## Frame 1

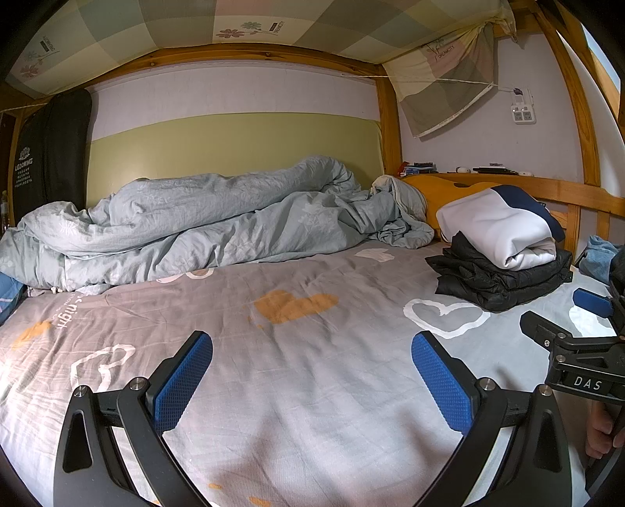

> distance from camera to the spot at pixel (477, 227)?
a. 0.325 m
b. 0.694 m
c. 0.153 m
a.
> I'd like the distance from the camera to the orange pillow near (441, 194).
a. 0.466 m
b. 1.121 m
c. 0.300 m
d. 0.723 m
d.
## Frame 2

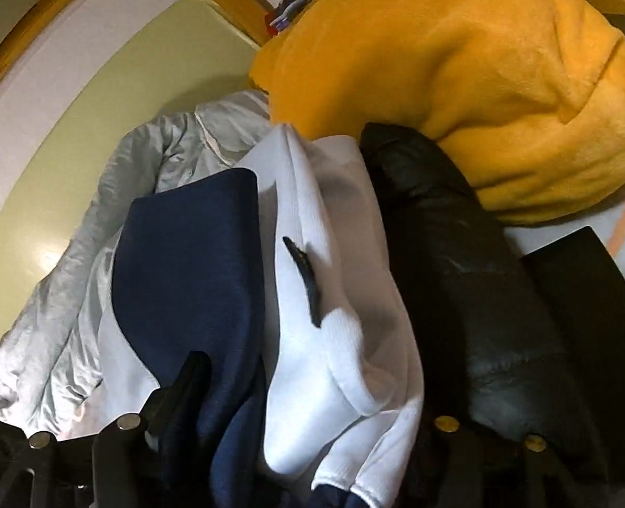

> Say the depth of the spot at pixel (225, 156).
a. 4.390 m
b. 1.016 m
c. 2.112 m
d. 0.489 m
d.
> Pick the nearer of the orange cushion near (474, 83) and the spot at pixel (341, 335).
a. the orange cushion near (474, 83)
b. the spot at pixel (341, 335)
b.
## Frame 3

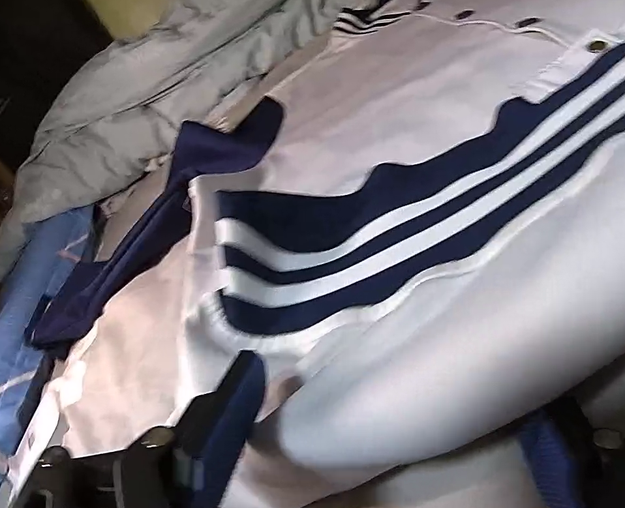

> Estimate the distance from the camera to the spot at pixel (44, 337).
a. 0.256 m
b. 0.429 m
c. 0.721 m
b.
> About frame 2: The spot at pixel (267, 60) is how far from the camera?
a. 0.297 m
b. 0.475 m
b.
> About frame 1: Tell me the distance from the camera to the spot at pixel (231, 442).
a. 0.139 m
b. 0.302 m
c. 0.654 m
a.
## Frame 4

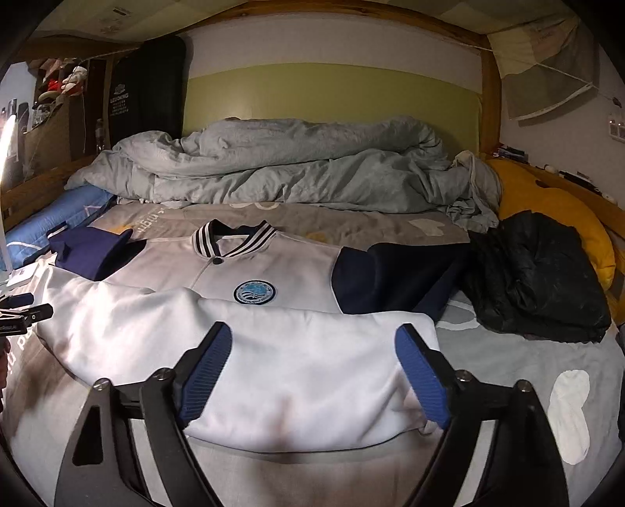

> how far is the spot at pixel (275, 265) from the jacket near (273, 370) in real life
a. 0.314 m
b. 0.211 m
b.
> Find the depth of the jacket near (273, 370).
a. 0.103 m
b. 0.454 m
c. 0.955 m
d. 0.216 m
d.
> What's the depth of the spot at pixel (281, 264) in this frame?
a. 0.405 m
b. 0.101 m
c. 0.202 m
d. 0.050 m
a.
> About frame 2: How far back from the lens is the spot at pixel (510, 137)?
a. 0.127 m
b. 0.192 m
a.
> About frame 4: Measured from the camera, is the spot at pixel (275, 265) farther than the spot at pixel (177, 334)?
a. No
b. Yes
b.
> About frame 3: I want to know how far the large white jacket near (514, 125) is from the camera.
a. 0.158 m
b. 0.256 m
a.
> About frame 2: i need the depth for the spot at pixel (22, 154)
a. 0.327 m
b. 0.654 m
b.
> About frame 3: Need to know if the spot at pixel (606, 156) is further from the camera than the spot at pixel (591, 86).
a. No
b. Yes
a.
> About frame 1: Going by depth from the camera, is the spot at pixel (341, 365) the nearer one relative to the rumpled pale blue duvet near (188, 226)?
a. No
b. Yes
b.
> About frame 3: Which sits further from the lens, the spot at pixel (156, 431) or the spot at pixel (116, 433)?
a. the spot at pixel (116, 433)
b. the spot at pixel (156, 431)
a.
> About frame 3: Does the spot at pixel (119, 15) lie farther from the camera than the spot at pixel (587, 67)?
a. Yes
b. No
a.
